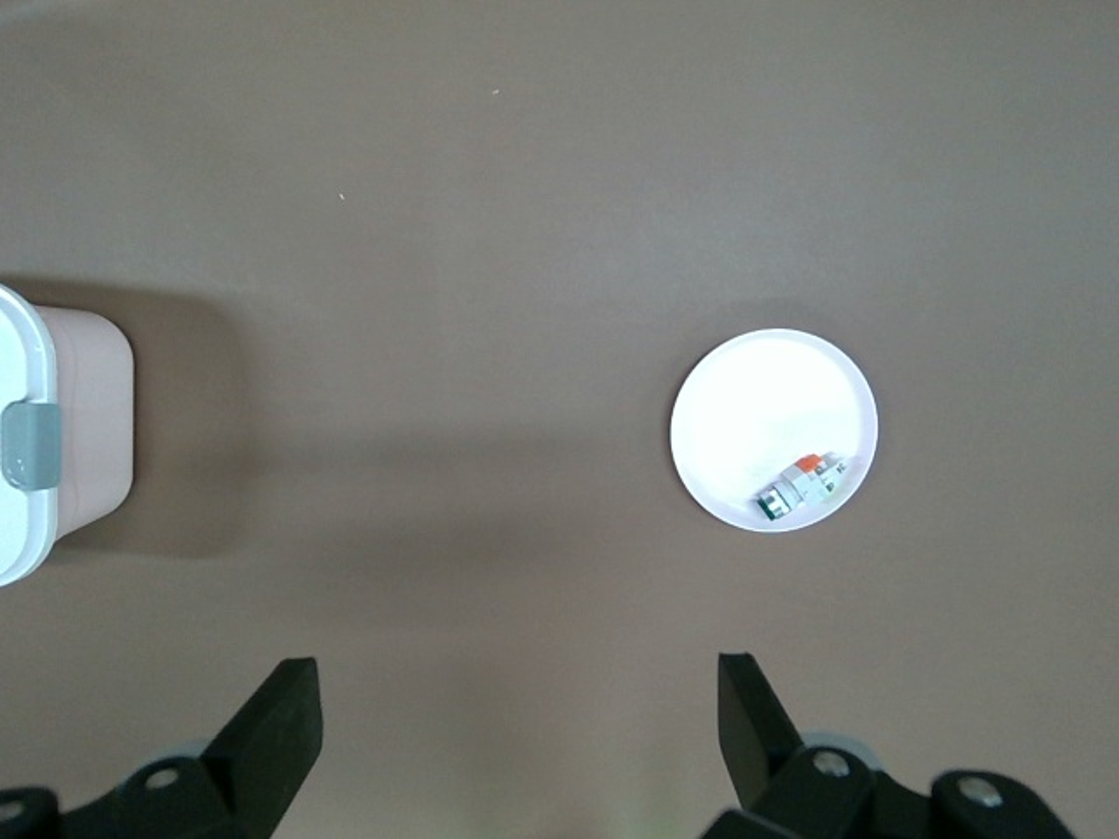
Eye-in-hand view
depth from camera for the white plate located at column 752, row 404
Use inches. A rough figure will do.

approx. 24 in

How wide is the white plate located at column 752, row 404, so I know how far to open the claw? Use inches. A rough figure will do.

approx. 7 in

